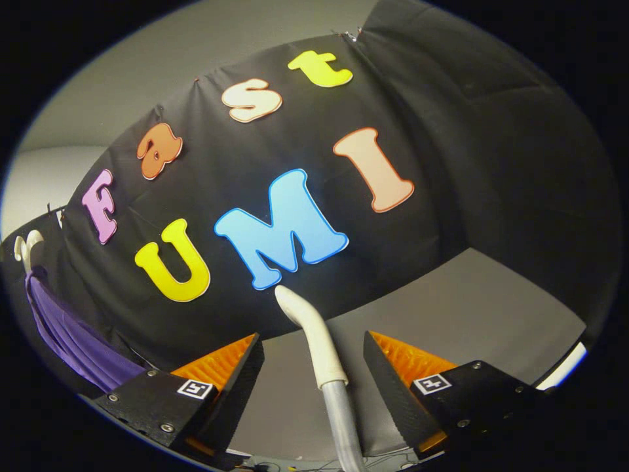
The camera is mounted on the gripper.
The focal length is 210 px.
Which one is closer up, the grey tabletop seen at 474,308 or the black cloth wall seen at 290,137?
grey tabletop
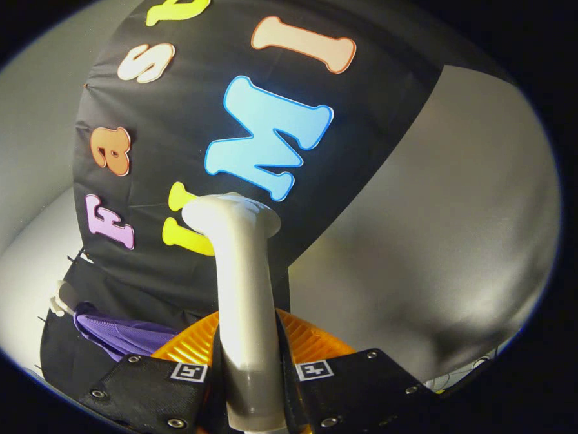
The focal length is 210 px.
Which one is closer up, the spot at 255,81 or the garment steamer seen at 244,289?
garment steamer seen at 244,289
